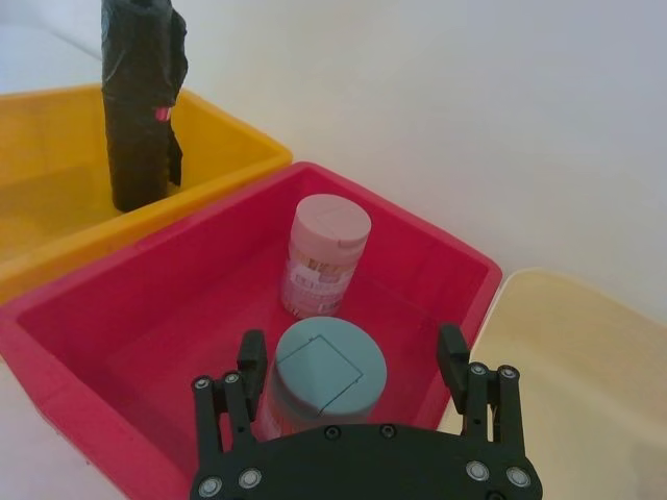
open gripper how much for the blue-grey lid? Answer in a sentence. Side to side, the width of the blue-grey lid is about 4.8 cm.
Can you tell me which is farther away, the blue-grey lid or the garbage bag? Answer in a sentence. Between the blue-grey lid and the garbage bag, the more distant from the lens is the garbage bag.
